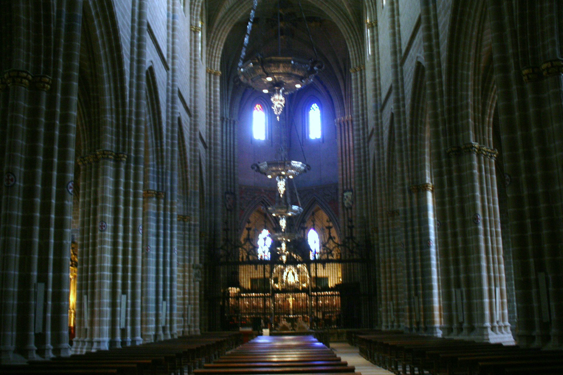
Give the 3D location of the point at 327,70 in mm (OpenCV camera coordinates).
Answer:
(2997, -7656, 42646)

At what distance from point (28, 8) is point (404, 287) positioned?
16971mm

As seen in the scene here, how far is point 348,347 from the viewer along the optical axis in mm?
27168

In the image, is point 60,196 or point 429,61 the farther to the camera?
point 429,61

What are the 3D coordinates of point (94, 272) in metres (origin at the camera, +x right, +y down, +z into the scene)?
(-4.55, 2.08, 16.00)

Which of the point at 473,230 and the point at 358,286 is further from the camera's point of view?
the point at 358,286

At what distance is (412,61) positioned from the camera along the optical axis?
21632 mm

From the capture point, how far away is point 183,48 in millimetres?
25892

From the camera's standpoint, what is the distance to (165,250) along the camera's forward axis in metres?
22.7

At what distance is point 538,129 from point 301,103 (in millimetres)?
34714

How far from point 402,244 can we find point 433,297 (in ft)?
11.4

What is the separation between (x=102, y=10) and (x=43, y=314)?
7.96 metres

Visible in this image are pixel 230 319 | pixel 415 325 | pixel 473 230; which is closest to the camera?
pixel 473 230

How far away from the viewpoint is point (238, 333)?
25368 millimetres

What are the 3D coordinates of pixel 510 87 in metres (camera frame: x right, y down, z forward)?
(4.21, -1.85, 12.08)

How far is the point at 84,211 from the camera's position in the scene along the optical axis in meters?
16.5

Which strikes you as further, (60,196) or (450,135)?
(450,135)

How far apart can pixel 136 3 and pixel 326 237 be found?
27.4m

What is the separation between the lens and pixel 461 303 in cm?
1668

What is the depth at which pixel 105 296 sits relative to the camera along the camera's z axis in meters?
16.0

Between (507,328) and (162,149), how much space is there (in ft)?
40.3

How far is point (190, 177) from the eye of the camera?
92.9 feet

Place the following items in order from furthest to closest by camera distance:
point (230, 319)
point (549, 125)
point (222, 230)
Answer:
1. point (222, 230)
2. point (230, 319)
3. point (549, 125)
